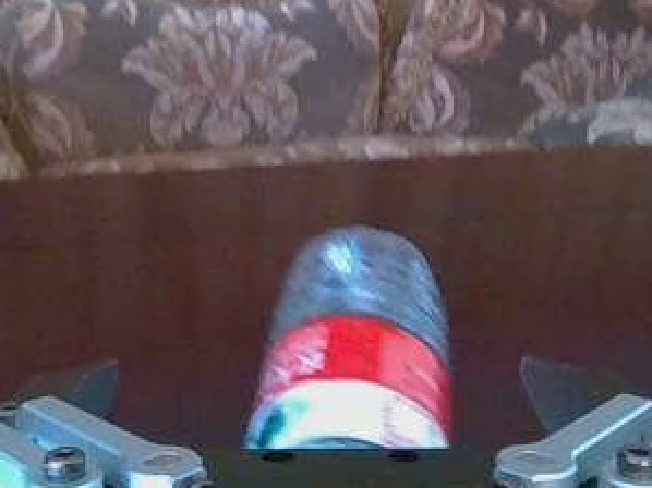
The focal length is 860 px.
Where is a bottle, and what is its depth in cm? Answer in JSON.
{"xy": [354, 377], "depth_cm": 25.8}
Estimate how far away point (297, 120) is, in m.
1.448
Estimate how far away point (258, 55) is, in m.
1.427
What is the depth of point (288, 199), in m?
0.472
